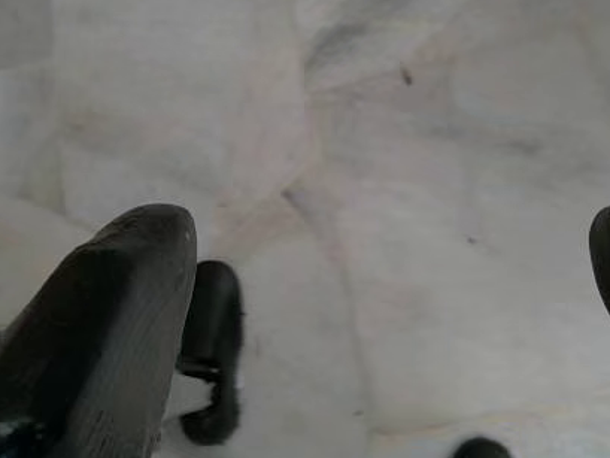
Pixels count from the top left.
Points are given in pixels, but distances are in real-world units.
> Q: distance between the spot at pixel (109, 299) and the spot at pixel (507, 20)?
0.714 m
> Along the viewing direction, how far away is the spot at pixel (276, 87)?
0.722 m
> Compute the norm of the vector from the spot at pixel (585, 79) to the spot at pixel (297, 52).
0.332 m
> Range to the spot at pixel (297, 52)?
0.723 m
> What's the camera depth reading for the spot at pixel (507, 20)?
0.685 m
> Distance of the spot at pixel (585, 79) from the lens?
0.668 m
> From where this photo was taken, how far away is the spot at pixel (182, 97)?
0.747 m
